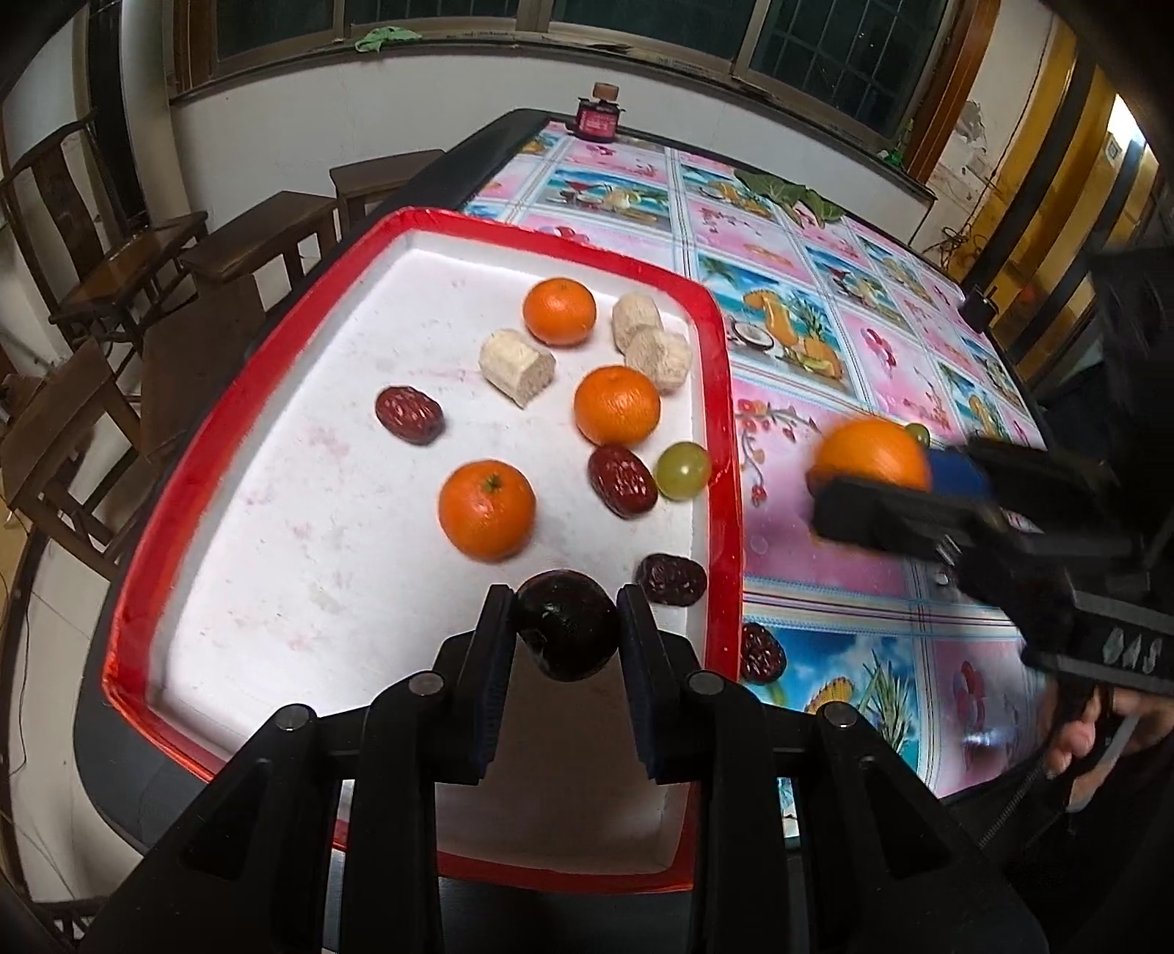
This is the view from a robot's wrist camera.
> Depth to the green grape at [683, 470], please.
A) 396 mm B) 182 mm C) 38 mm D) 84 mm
B) 182 mm
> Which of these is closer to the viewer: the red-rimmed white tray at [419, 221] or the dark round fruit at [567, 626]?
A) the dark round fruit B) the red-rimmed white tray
A) the dark round fruit
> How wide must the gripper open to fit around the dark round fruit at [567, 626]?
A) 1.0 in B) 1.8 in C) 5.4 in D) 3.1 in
A) 1.0 in
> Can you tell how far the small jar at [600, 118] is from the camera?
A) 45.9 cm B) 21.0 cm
A) 45.9 cm
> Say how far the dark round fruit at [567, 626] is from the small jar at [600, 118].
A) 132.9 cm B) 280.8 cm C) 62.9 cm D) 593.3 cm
C) 62.9 cm
